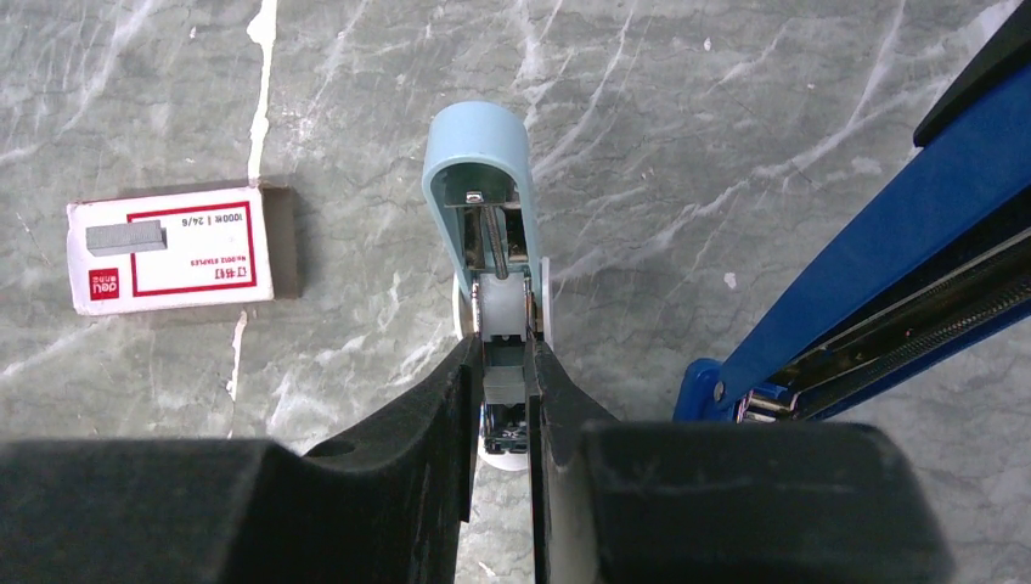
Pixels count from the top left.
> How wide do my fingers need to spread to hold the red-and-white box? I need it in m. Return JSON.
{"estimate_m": 0.036}
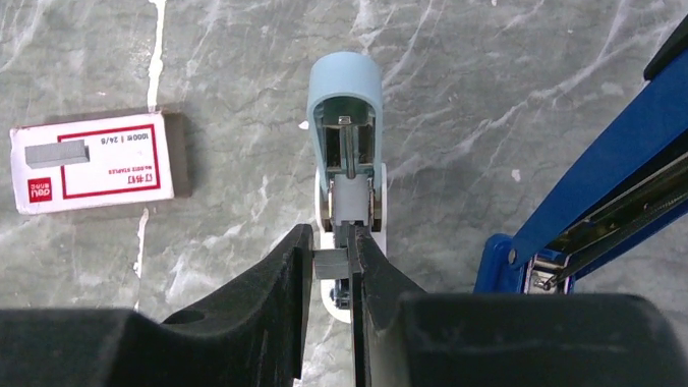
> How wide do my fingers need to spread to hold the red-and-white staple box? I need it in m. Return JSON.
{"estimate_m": 0.038}
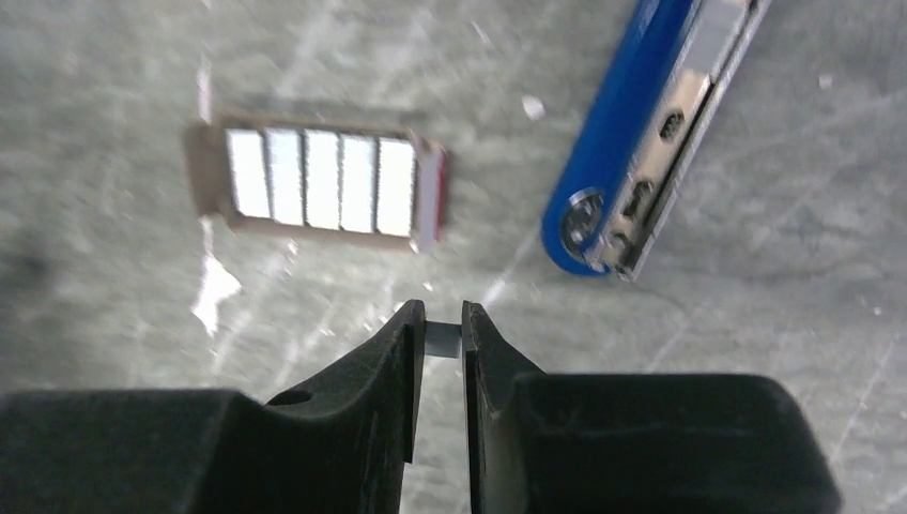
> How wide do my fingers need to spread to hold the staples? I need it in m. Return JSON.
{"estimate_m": 0.044}
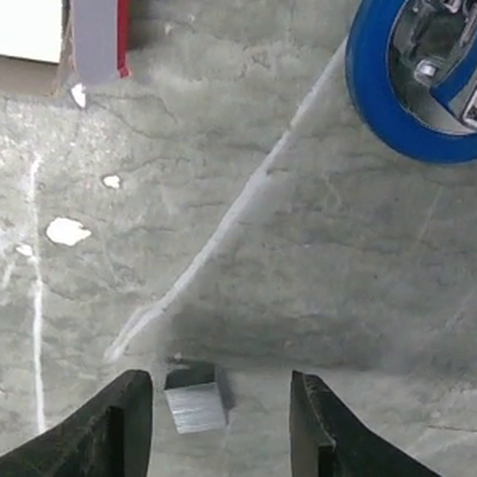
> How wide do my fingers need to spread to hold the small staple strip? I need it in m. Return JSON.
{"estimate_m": 0.013}
